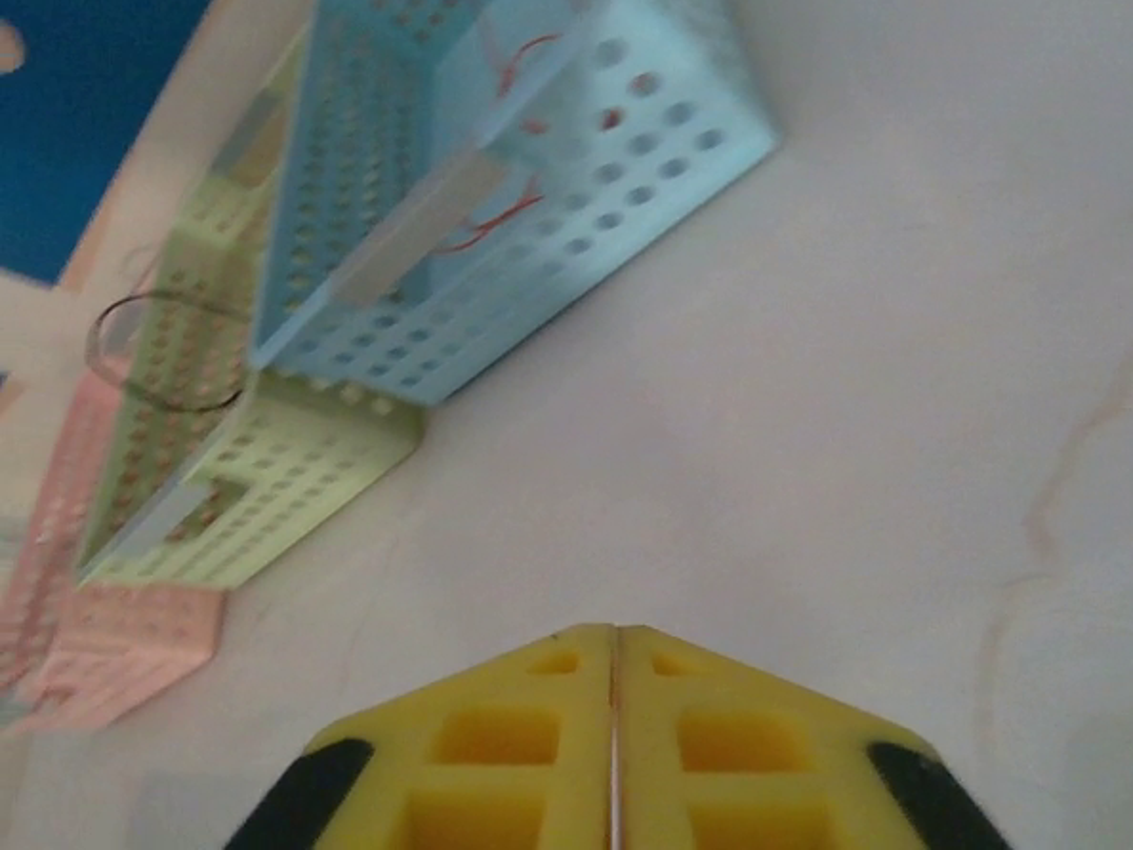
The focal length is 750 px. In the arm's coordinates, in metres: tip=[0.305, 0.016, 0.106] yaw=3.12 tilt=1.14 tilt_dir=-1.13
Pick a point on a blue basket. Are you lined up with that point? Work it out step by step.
Blue basket: pixel (523, 105)
Where the gripper would land, going straight down: (939, 710)
Gap right in the image: about -0.049 m
Gap up in the image: about 0.148 m
Image right, in the arm's axes = (cos(yaw), sin(yaw)) = (cos(3.12), sin(3.12)) = (-1.000, 0.022)
Image up, in the arm's axes = (-sin(yaw), cos(yaw)) = (-0.022, -1.000)
Move = gap right * image right + gap up * image up = -0.049 * (-1.000, 0.022) + 0.148 * (-0.022, -1.000) = (0.046, -0.149) m
New position = tip + move = (0.305, 0.016) + (0.046, -0.149) = (0.351, -0.133) m
Length of the move = sqrt(0.046^2 + (-0.149)^2) = 0.156 m
Lined up (within 0.02 m)? 0.156 >= 0.02, so no
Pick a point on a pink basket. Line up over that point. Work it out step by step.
Pink basket: pixel (90, 650)
Where the gripper would land, going straight down: (939, 710)
Gap right in the image: about -0.413 m
Gap up in the image: about 0.043 m
Image right, in the arm's axes = (cos(yaw), sin(yaw)) = (cos(3.12), sin(3.12)) = (-1.000, 0.022)
Image up, in the arm's axes = (-sin(yaw), cos(yaw)) = (-0.022, -1.000)
Move = gap right * image right + gap up * image up = -0.413 * (-1.000, 0.022) + 0.043 * (-0.022, -1.000) = (0.412, -0.052) m
New position = tip + move = (0.305, 0.016) + (0.412, -0.052) = (0.717, -0.036) m
Length of the move = sqrt(0.412^2 + (-0.052)^2) = 0.415 m
Lined up before the move (within 0.02 m)? 0.415 >= 0.02, so no
